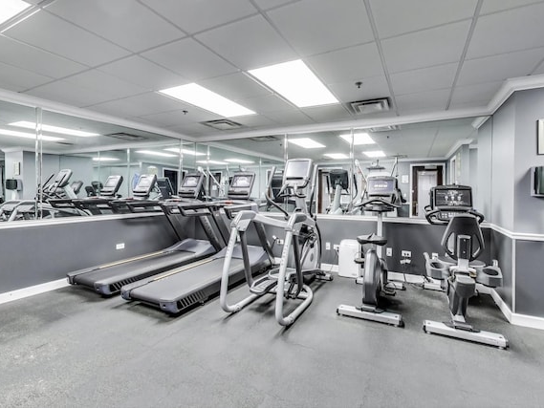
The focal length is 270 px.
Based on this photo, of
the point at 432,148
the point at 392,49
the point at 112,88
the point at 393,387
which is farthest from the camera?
the point at 432,148

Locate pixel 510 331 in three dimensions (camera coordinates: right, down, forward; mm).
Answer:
(2470, 1319, 2755)

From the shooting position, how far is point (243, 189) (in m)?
4.50

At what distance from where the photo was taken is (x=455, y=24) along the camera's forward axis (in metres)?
2.05

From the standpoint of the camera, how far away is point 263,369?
2.14 m

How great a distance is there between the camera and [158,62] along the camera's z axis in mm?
2854

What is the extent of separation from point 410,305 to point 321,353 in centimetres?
166

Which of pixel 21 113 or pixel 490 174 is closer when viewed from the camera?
pixel 490 174

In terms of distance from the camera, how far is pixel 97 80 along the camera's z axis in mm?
3328

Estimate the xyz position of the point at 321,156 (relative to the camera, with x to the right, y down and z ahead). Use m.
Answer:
(1.66, -1.59, 9.03)

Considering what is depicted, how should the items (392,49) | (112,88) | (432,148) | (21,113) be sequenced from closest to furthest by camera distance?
(392,49)
(112,88)
(21,113)
(432,148)

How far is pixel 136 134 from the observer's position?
598cm

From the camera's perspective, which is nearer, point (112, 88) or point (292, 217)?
point (292, 217)

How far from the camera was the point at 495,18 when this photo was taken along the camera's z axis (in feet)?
6.42

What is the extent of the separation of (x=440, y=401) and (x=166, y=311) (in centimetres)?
266

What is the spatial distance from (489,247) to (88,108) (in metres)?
6.38

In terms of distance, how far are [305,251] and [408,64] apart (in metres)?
2.58

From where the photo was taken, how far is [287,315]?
307 cm

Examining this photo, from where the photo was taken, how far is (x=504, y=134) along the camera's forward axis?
3.27 meters

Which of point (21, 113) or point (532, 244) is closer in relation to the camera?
point (532, 244)

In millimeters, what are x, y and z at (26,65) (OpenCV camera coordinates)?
(-2567, -1450, 2939)

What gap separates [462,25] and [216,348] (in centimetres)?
332

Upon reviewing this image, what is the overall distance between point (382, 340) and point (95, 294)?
362 centimetres
